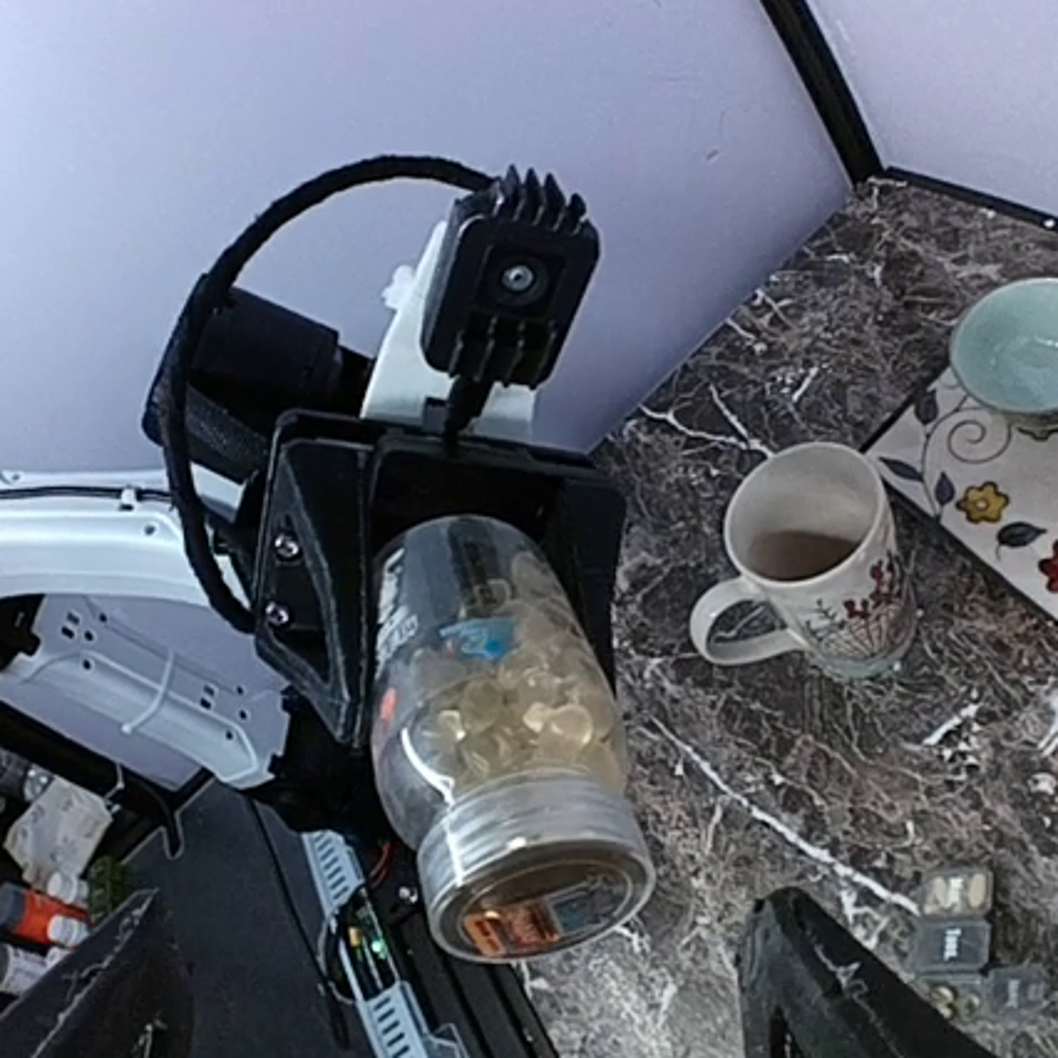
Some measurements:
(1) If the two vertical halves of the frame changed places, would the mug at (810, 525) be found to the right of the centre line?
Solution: no
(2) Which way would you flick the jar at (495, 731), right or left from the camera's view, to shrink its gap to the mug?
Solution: right
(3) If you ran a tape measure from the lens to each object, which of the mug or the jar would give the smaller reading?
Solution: the jar
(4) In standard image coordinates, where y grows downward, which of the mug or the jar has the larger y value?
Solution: the jar
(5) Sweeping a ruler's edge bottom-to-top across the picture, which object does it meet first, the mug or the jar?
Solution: the jar
